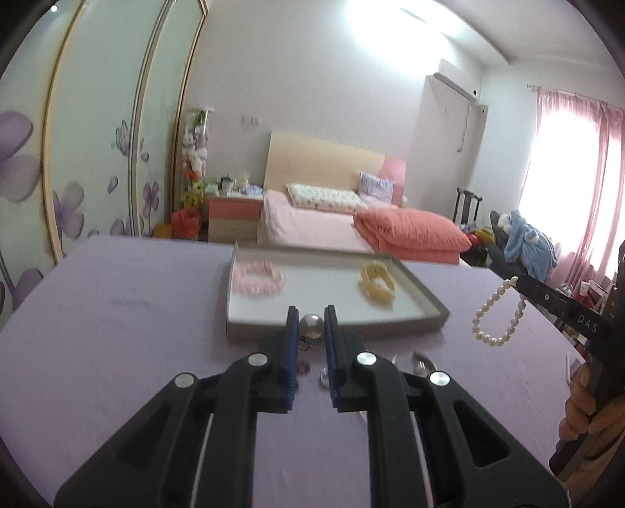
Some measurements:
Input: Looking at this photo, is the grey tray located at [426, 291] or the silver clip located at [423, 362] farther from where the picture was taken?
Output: grey tray
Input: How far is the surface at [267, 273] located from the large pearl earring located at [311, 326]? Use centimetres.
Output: 27.9
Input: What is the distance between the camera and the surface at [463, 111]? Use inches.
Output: 88.9
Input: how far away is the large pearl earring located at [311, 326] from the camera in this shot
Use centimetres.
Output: 12.2
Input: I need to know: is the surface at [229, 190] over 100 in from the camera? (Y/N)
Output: N
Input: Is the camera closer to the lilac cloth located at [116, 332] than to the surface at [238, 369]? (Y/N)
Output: N
